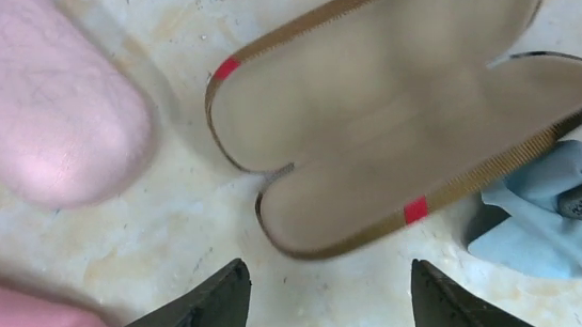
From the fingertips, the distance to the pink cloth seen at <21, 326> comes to 12.7 centimeters.
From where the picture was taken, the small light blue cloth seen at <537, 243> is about 17.6 centimeters away.
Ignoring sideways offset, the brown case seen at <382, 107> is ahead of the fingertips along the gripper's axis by 9.2 centimeters.
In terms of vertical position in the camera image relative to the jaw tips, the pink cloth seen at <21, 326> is further down.
